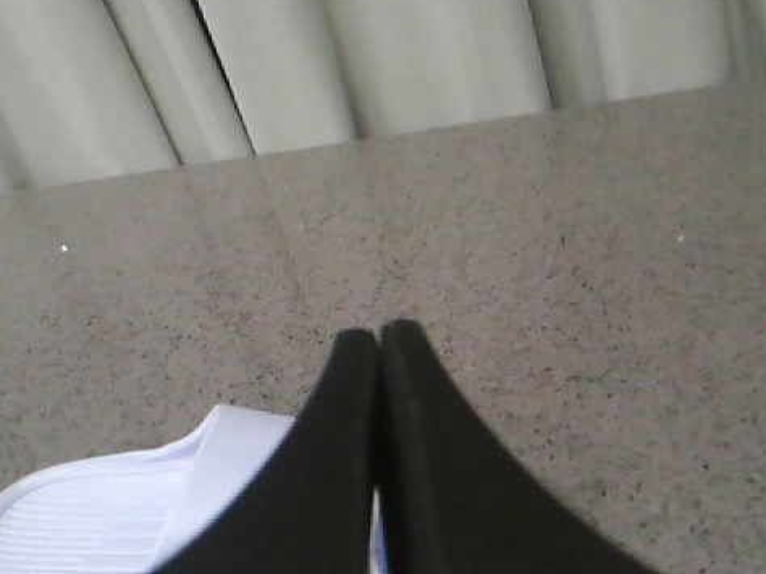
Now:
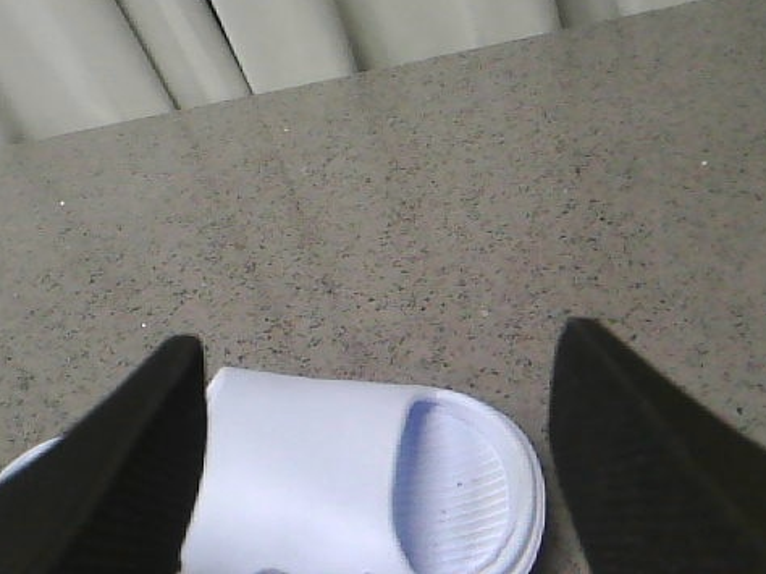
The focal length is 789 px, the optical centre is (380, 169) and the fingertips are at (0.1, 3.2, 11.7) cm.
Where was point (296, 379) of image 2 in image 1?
[286, 417]
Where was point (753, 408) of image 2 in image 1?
[719, 465]
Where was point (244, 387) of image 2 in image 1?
[237, 423]
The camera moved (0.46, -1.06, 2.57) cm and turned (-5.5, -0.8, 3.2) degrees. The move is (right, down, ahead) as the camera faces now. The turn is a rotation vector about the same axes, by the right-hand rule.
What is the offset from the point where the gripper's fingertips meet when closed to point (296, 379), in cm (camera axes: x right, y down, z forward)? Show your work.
Match in image 1: (286, 417)
Lens distortion: small
Corrected for the turn = (286, 417) rotated by (5.5, 0.8, -3.2) degrees = (311, 340)
Disparity in y = 340 − 379 = -39 px
Pixels from centre = 340 − 169 = 171 px
Depth = (focal length × move down − pixels from centre × move ahead) ÷ disparity = (789 × (-1.06) − 171 × 2.57) ÷ (-39) = (-836.34 − 439.47) ÷ (-39) = -1275.81 ÷ (-39) = 32.7 cm
Right of the camera = (x − centre x) × depth ÷ focal length = (296 − 380) × 32.7 ÷ 789 = -3.5 cm
Down from the camera = (y − centre y) × depth ÷ focal length = (379 − 169) × 32.7 ÷ 789 = 8.7 cm
Offset = (right, down, depth) − fingertips = (-3.5, 8.7, 32.7) − (0.1, 3.2, 11.7) = (-3.6, 5.5, 21.0) cm
Between the fingers? no
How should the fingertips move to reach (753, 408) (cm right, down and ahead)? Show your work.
Match in image 1: (719, 465)
Lens distortion: small
Corrected for the turn = (719, 465) rotated by (5.5, 0.8, -3.2) degrees = (735, 364)
Disparity in y = 364 − 408 = -44 px
Pixels from centre = 364 − 169 = 195 px
Depth = (focal length × move down − pixels from centre × move ahead) ÷ disparity = (789 × (-1.06) − 195 × 2.57) ÷ (-44) = (-836.34 − 501.15) ÷ (-44) = -1337.49 ÷ (-44) = 30.4 cm
Right of the camera ≈ 14.3 cm
Down from the camera ≈ 9.1 cm
Offset = (right, down, depth) − fingertips = (14.3, 9.1, 30.4) − (0.1, 3.2, 11.7) = (14.2, 5.9, 18.7) cm
Between the fingers? no
